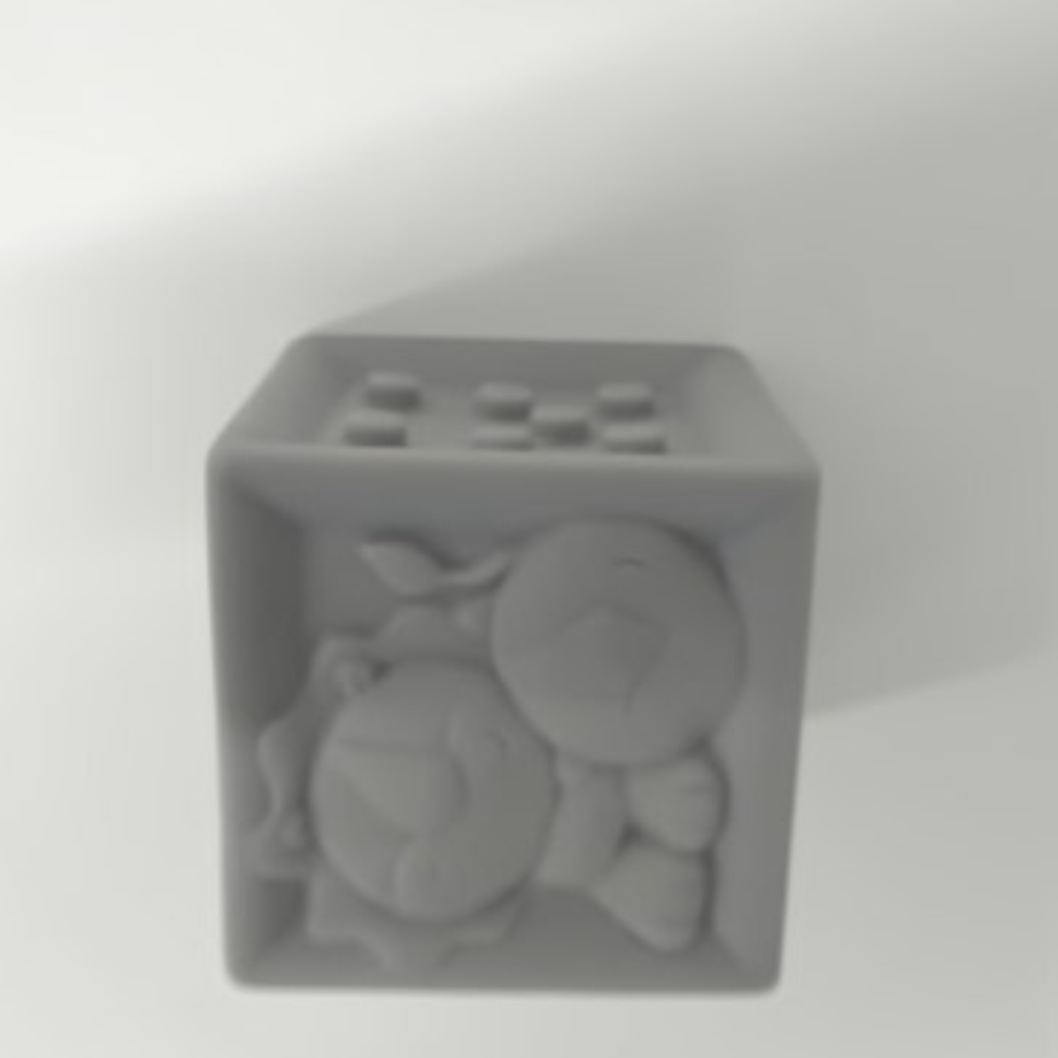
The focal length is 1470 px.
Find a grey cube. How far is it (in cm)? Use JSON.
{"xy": [511, 566], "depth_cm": 13.2}
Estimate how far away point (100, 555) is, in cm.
18.4
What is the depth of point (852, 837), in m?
0.196
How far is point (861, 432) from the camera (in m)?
0.180
